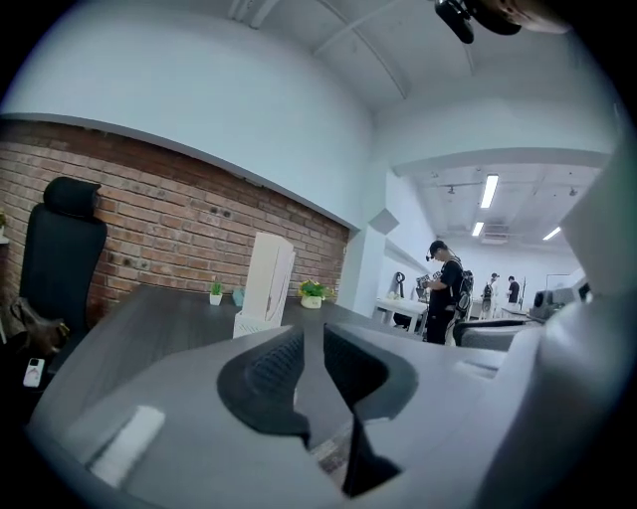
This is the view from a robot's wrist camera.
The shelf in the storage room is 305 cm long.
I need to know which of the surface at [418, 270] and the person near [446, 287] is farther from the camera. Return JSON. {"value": "surface at [418, 270]"}
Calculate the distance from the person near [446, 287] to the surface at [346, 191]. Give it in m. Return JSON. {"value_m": 1.48}
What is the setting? An office or workshop space
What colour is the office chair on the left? The office chair is black.
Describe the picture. A wide-angle view shows a dark desk with small potted plants and a white upright object, a black chair by a brick wall, and people standing in a bright room beyond.
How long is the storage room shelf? The storage room shelf is 305 cm long.
